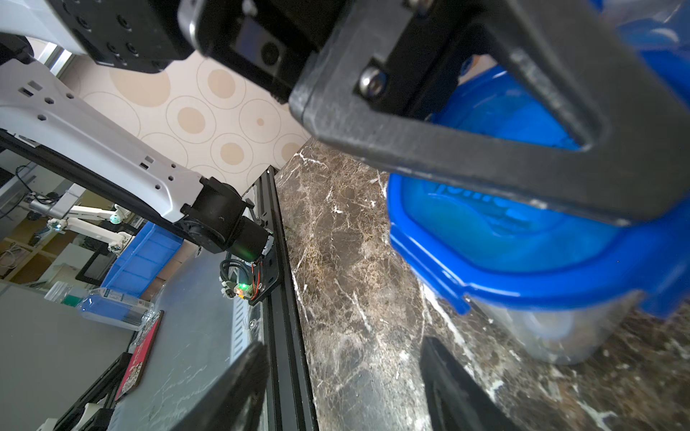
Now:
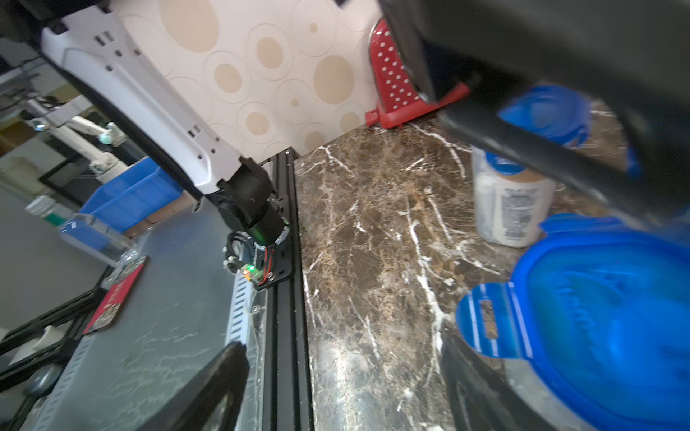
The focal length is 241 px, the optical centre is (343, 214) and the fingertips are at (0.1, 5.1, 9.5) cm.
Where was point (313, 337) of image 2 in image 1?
[307, 331]
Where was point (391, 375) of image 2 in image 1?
[384, 343]
